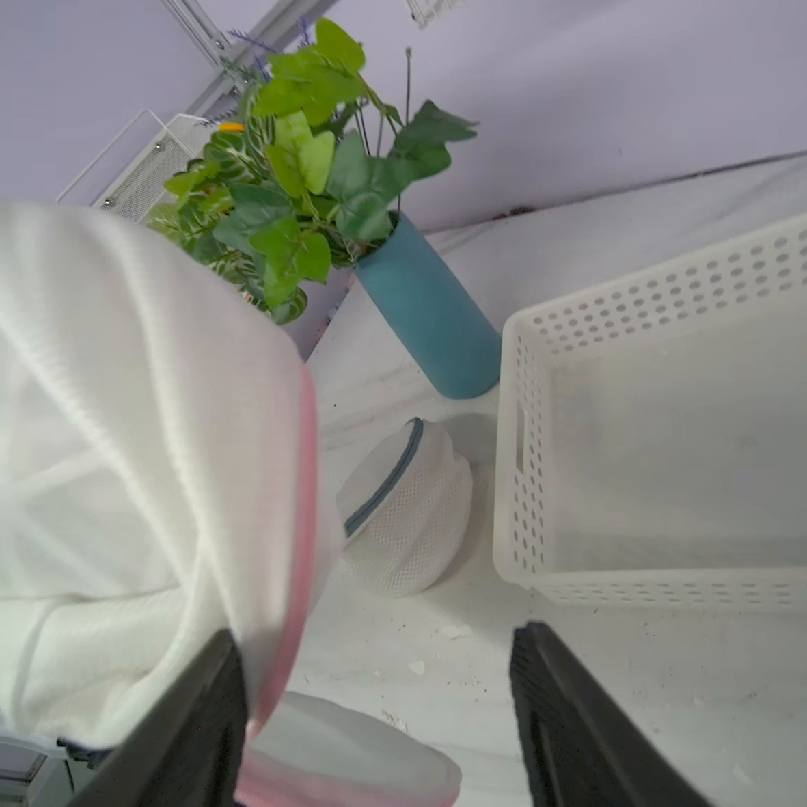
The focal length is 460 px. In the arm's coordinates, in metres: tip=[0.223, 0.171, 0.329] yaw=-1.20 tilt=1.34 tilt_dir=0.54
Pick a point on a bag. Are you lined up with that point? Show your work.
Bag: at (69, 447)
Spot straight below the gripper: below the image
Error right in the image ≈ -0.040 m
Error up in the image ≈ 0.029 m
Image right, in the arm's axes = (cos(yaw), sin(yaw)) = (cos(-1.20), sin(-1.20)) = (0.362, -0.932)
Image up, in the arm's axes = (-sin(yaw), cos(yaw)) = (0.932, 0.362)
Move = error right × image right + error up × image up = -0.040 × (0.362, -0.932) + 0.029 × (0.932, 0.362) = (0.013, 0.048) m
Goal = tip + move = (0.223, 0.171) + (0.013, 0.048) = (0.236, 0.219) m
Length of the move = √(0.013² + 0.048²) = 0.050 m
Lined up (within 0.02 m)? 0.050 ≥ 0.02, so no
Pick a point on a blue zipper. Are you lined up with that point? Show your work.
Blue zipper: at (390, 484)
Spot straight below the gripper: below the image
Error right in the image ≈ -0.134 m
Error up in the image ≈ 0.219 m
Image right, in the arm's axes = (cos(yaw), sin(yaw)) = (cos(-1.20), sin(-1.20)) = (0.362, -0.932)
Image up, in the arm's axes = (-sin(yaw), cos(yaw)) = (0.932, 0.362)
Move = error right × image right + error up × image up = -0.134 × (0.362, -0.932) + 0.219 × (0.932, 0.362) = (0.156, 0.204) m
Goal = tip + move = (0.223, 0.171) + (0.156, 0.204) = (0.379, 0.375) m
Length of the move = √(0.156² + 0.204²) = 0.257 m
Lined up (within 0.02 m)? 0.257 ≥ 0.02, so no
